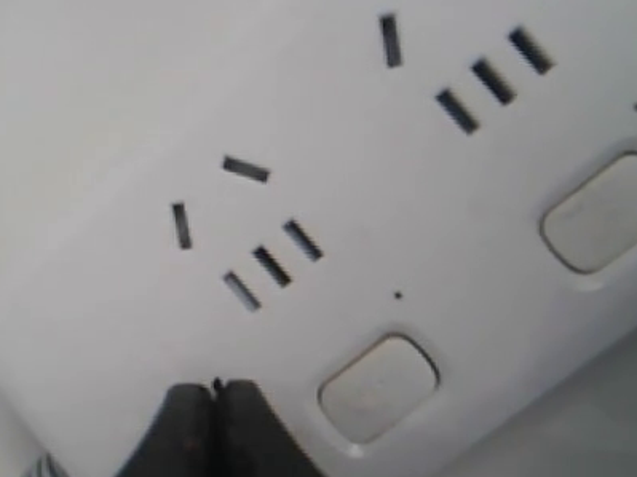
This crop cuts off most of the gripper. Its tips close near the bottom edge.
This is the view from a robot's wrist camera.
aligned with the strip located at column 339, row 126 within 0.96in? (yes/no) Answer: no
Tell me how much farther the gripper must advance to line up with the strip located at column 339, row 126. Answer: Looks like 1.0cm.
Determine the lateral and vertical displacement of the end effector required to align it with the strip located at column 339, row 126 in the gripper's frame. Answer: It's 1.7cm to the right and 5.1cm up in the gripper's frame.
